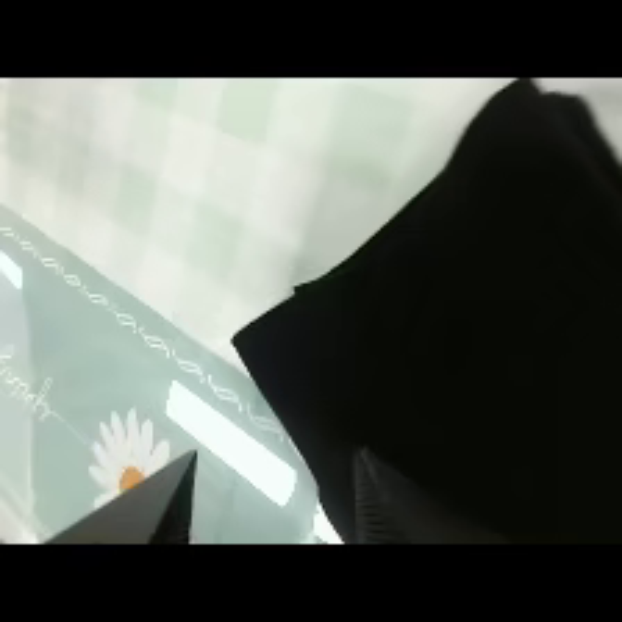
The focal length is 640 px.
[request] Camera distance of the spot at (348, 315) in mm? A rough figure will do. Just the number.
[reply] 316
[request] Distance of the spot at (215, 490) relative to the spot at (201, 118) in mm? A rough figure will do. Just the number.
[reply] 230
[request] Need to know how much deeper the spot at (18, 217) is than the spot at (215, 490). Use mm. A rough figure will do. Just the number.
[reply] 141
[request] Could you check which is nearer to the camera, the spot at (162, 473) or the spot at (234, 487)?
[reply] spot at (162, 473)
